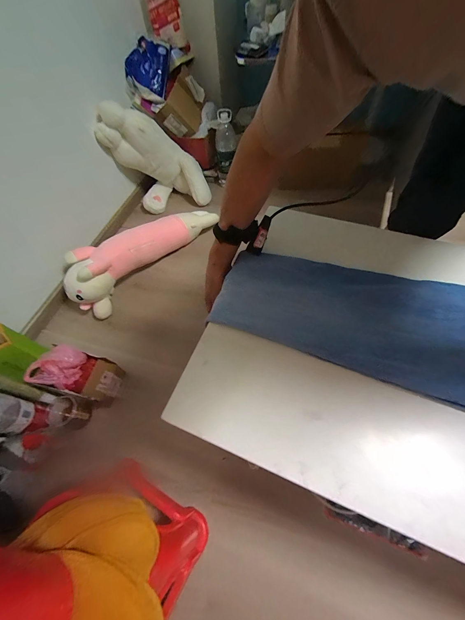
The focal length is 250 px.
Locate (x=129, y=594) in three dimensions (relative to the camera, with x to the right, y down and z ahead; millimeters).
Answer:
(-143, 395, 350)

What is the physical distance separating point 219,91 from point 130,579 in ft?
6.331

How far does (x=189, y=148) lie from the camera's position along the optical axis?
130.9 cm

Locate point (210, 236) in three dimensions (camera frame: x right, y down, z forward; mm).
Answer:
(-100, -341, 1167)

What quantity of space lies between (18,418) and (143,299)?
527 millimetres

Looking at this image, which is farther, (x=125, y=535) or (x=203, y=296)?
(x=203, y=296)

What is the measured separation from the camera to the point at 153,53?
115.3cm

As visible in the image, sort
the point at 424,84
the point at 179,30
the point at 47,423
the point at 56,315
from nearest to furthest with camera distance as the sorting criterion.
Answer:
1. the point at 424,84
2. the point at 47,423
3. the point at 56,315
4. the point at 179,30

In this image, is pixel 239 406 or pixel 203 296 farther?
pixel 203 296

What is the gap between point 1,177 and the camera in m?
0.910

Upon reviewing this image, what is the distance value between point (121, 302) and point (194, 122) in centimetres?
109.9

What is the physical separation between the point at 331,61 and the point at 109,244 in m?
0.909

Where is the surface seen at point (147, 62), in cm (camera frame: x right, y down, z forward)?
(-38.7, -113.1, 115.2)

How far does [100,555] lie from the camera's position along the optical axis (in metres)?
0.364

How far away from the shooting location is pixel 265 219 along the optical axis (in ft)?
1.561

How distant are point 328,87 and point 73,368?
847 millimetres

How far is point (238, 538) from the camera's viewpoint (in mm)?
636

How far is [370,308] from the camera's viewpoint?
16.52 inches

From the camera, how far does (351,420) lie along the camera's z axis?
355 millimetres

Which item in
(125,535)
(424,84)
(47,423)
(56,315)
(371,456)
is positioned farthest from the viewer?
(56,315)

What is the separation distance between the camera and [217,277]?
19.67 inches

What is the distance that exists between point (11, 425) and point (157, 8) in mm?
1664

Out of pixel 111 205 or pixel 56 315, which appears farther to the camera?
pixel 111 205
